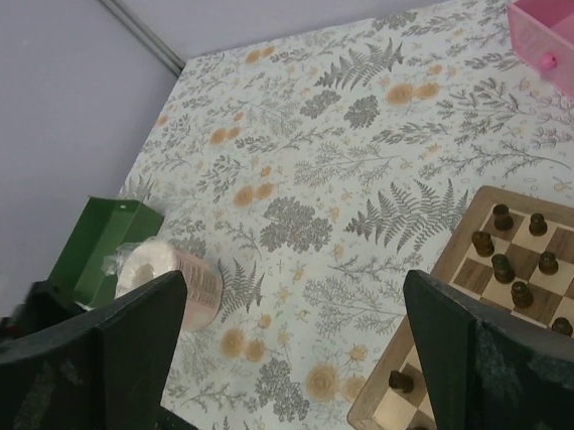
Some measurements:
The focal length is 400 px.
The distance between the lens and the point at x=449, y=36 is 577 mm.
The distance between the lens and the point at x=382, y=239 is 484 mm.
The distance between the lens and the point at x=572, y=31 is 472 mm.
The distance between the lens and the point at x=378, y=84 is 609 mm.
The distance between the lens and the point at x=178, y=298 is 140 mm.
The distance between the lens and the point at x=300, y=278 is 522 mm.
